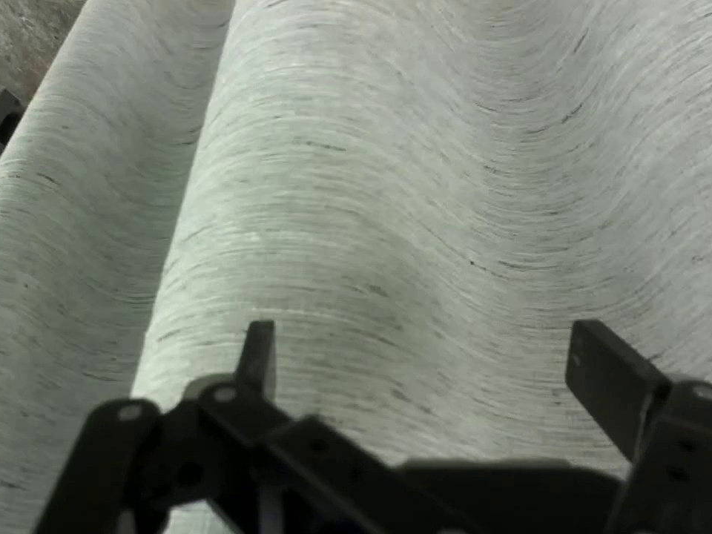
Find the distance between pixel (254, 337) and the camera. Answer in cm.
Roughly 14 centimetres from the viewpoint.
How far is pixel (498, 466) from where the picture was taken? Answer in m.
0.10 metres from the camera.
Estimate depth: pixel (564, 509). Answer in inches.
Roughly 3 inches.
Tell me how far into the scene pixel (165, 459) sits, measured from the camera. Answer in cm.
Depth: 11 centimetres.
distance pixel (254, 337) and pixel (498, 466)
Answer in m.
Just about 0.07 metres.
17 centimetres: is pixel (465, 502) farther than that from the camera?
Nope.
